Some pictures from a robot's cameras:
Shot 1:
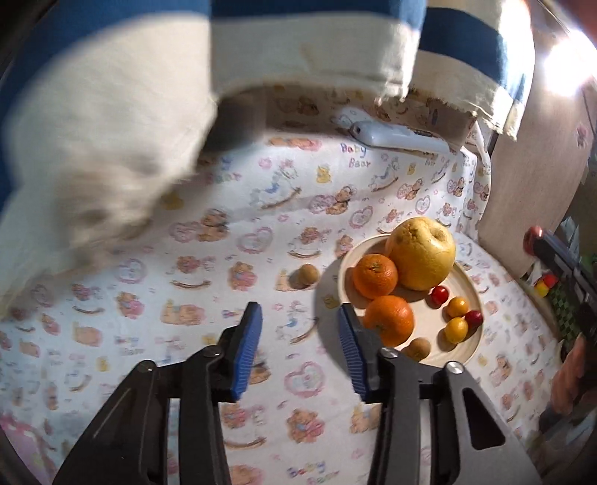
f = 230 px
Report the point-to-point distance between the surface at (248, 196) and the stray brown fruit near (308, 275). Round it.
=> 4 inches
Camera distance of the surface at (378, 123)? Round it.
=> 8 inches
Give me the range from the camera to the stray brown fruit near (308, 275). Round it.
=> 10 inches
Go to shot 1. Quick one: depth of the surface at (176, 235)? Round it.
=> 7 inches
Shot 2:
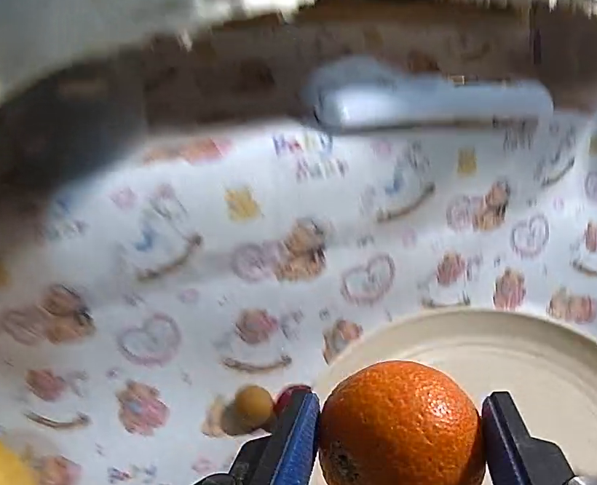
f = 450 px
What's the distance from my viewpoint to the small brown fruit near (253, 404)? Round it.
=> 9 inches
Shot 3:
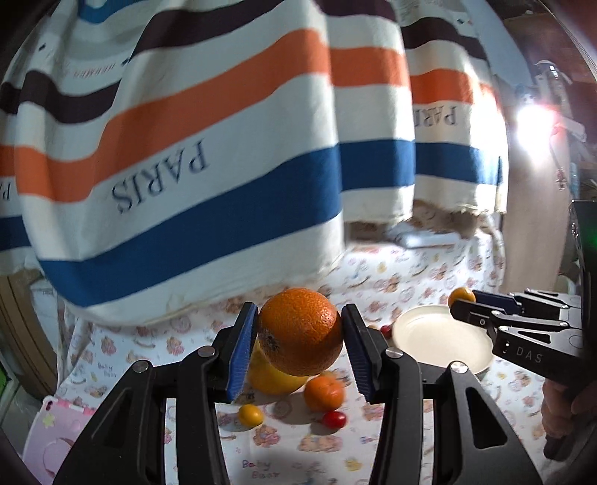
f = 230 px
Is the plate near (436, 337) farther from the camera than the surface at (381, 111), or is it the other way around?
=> the plate near (436, 337)
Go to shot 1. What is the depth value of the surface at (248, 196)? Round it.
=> 7 inches
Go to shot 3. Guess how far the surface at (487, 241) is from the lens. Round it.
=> 17 inches
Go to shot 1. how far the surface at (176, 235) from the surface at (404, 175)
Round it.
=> 10 inches
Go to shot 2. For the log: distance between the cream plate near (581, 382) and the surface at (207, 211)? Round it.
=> 9 inches
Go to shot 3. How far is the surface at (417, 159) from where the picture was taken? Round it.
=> 14 inches
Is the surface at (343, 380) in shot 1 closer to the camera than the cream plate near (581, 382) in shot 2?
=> yes
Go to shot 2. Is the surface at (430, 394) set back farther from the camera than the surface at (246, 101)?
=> no
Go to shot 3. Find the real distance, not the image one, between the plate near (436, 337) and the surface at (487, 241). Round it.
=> 12 inches
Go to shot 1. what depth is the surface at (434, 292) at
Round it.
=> 9 inches
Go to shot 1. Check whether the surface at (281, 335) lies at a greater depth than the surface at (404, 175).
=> no
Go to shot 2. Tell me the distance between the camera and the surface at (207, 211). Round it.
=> 8 inches
